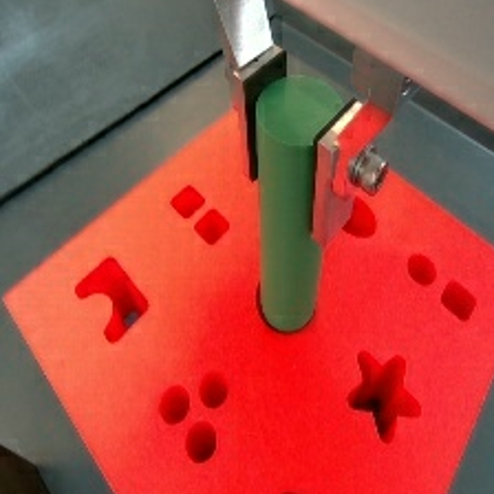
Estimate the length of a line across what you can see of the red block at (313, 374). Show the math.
Actual size ≈ 24.9 cm
Endpoints: (39, 266), (468, 436)
Size in the image = √((468 - 39)² + (436 - 266)²) = 461 px
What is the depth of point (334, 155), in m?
0.108
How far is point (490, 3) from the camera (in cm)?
6.3
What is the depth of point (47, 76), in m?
0.307
